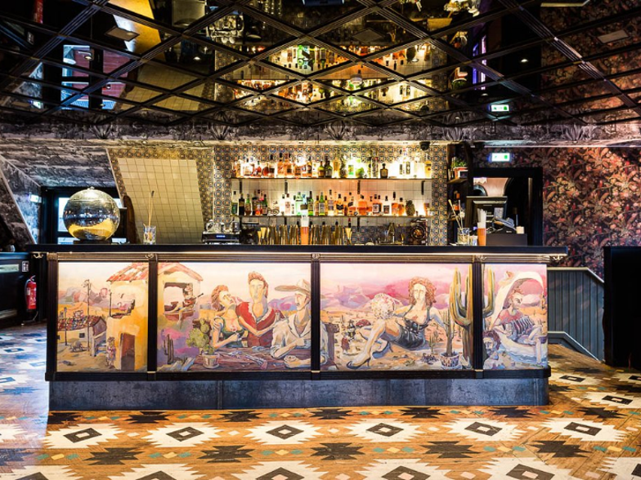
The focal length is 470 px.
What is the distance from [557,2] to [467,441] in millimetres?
5500

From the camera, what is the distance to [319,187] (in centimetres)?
748

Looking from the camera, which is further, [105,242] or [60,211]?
[60,211]

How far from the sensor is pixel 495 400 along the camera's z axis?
144 inches

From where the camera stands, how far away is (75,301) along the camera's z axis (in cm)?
336

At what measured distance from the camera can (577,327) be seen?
303 inches

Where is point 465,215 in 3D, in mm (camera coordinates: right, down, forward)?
(1910, -318, 6293)

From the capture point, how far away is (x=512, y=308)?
3.63 m

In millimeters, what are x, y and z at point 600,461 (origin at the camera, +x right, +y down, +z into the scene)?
(1559, 1237, 2679)

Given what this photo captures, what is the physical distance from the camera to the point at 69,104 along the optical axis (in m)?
6.31

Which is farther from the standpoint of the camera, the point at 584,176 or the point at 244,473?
the point at 584,176

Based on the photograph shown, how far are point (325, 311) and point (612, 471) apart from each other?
6.32 ft

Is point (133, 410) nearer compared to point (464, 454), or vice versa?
point (464, 454)

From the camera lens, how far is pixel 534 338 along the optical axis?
3.63 metres

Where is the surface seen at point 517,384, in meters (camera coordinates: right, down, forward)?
(1.50, 1.10, 3.66)

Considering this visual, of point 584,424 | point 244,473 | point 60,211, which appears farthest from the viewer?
point 60,211

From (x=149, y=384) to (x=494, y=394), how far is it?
8.50 feet

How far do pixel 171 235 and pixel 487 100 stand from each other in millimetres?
5506

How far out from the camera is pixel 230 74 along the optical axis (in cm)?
765

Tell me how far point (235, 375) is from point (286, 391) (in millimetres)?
400

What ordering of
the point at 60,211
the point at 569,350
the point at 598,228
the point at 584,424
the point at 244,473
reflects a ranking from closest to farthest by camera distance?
the point at 244,473 → the point at 584,424 → the point at 569,350 → the point at 598,228 → the point at 60,211

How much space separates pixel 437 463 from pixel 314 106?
5040 millimetres

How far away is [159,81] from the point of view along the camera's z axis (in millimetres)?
7810
